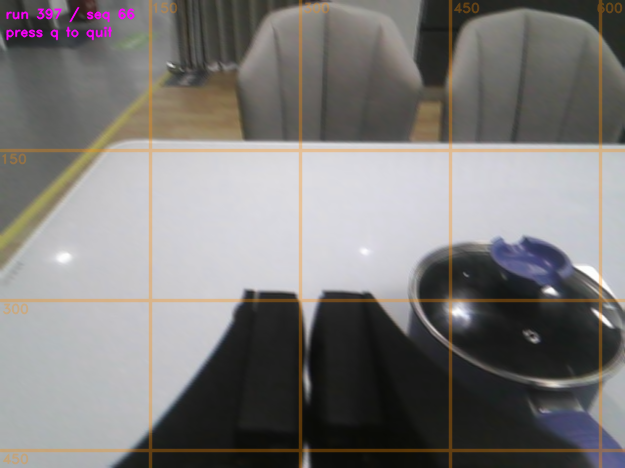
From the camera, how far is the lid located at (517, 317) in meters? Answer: 0.373 m
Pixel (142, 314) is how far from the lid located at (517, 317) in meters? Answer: 0.366 m
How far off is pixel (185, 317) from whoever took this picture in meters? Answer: 0.506 m
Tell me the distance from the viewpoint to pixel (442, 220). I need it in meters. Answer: 0.675 m
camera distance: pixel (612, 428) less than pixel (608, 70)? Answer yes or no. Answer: yes
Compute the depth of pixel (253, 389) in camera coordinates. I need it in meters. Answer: 0.079 m
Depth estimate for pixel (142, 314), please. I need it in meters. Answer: 0.509 m
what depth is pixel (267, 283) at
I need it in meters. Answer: 0.554 m
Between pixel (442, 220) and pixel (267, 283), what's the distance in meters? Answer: 0.275 m
